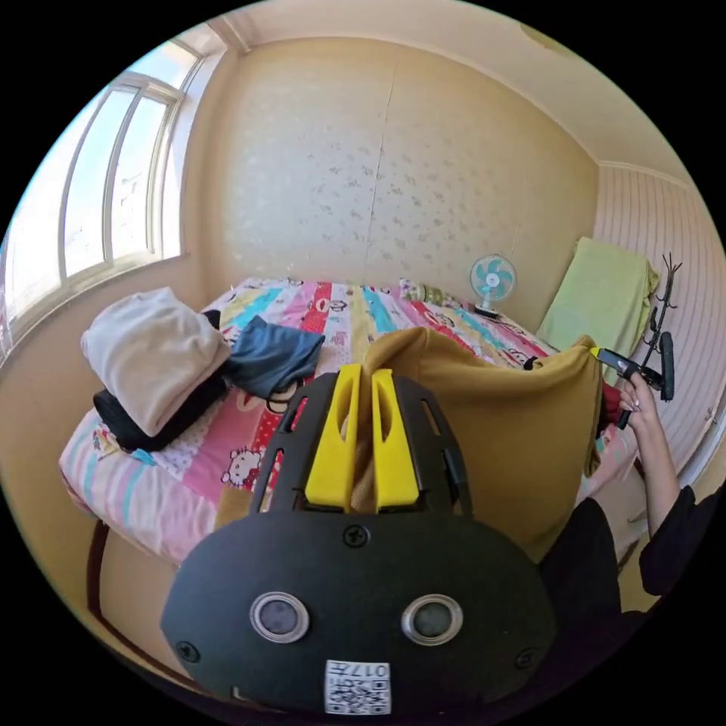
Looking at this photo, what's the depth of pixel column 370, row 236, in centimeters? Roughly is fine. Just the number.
166
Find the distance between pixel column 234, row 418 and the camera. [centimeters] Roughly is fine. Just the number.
51
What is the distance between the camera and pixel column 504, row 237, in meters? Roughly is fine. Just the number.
1.64
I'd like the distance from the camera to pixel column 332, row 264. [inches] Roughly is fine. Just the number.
69
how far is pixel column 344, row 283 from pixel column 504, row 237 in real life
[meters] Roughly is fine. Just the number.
1.69
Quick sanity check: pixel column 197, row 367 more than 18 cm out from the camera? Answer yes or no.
Yes.
